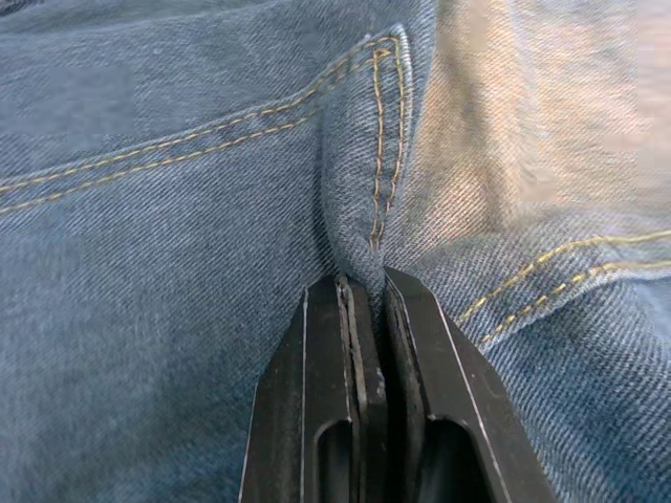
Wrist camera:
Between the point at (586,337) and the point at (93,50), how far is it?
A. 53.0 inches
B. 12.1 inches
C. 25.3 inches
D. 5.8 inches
D. 5.8 inches
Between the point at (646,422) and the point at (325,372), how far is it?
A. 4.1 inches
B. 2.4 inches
B. 2.4 inches
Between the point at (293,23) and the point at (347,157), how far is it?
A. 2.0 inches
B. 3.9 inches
A. 2.0 inches
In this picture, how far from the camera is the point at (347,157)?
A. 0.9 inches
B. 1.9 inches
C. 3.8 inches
C. 3.8 inches
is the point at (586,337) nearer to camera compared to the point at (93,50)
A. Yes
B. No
A. Yes
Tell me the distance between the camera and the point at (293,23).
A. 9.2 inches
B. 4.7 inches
B. 4.7 inches
